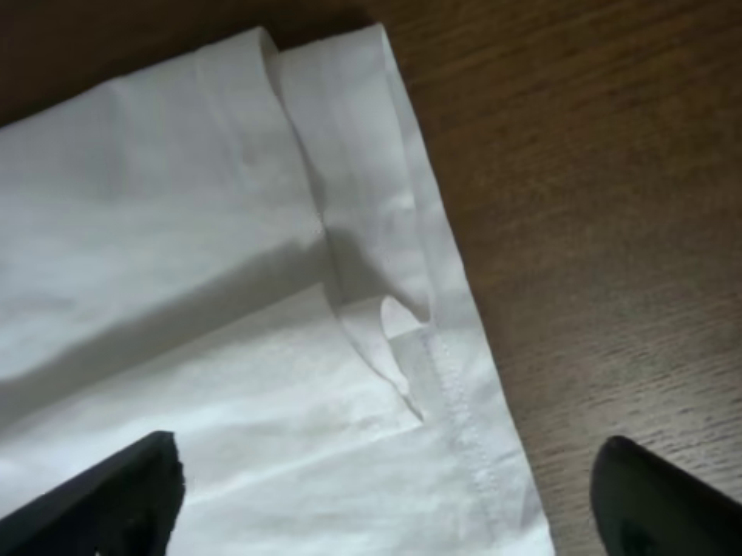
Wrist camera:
- the white fabric near <149, 216> ahead of fingertips along the tool axis (centimetres): 8.2
- sideways offset of the white fabric near <149, 216> from fingertips (centimetres): 7.7 left
- Vertical direction from the gripper's centerline to the white fabric near <149, 216> in wrist view: up
